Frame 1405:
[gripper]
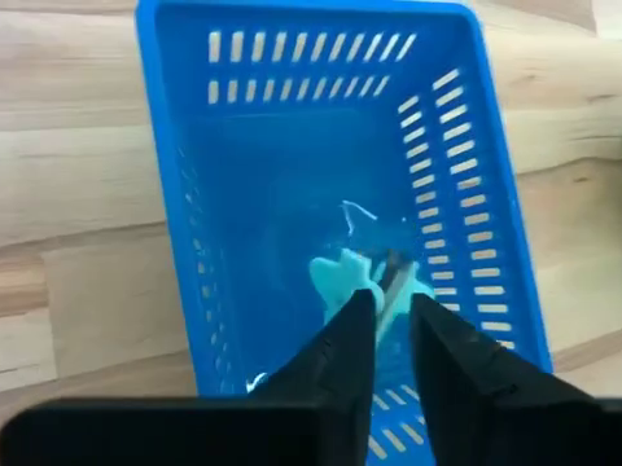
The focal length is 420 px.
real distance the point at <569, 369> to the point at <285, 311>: 17.7 centimetres
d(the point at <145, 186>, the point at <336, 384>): 15.9 centimetres
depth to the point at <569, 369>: 23.7 centimetres
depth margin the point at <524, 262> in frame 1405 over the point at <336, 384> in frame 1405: 9.1 centimetres
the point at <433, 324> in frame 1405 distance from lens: 8.2 centimetres
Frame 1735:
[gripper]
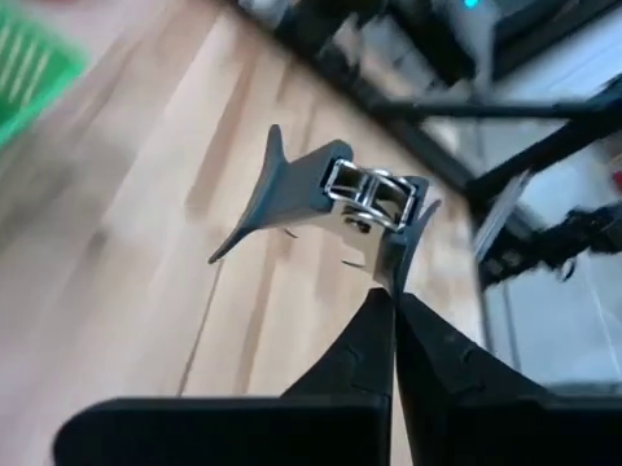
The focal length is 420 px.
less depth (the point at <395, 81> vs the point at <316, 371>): the point at <316, 371>
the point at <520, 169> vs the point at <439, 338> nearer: the point at <439, 338>
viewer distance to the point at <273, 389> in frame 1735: 32.4 centimetres
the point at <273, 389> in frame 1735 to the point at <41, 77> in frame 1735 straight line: 25.8 centimetres
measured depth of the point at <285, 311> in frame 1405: 20.3 centimetres
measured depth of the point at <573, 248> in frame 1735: 75.9 centimetres
